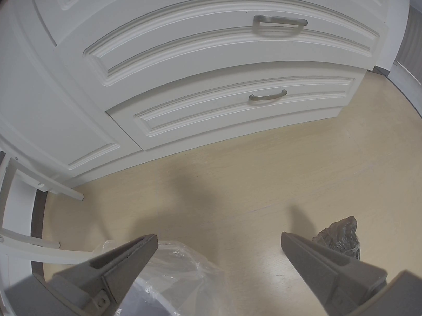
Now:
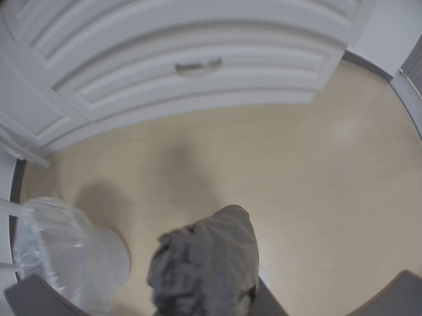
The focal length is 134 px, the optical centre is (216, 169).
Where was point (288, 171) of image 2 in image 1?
[338, 178]
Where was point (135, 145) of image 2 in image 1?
[199, 171]
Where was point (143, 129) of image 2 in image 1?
[203, 154]
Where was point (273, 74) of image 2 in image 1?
[316, 99]
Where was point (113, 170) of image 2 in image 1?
[178, 199]
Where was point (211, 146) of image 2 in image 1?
[275, 165]
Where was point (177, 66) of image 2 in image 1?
[250, 97]
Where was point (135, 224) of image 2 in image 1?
[217, 249]
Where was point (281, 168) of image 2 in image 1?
[333, 177]
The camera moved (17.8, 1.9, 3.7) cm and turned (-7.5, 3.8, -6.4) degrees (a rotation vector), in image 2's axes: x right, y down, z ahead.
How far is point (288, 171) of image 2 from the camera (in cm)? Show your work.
Same point in image 1: (338, 178)
Lens distortion: too large to triangulate
Estimated depth ≈ 34.7 cm
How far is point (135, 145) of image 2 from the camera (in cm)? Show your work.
Same point in image 1: (199, 171)
Lens distortion: too large to triangulate
Estimated depth ≈ 39.1 cm
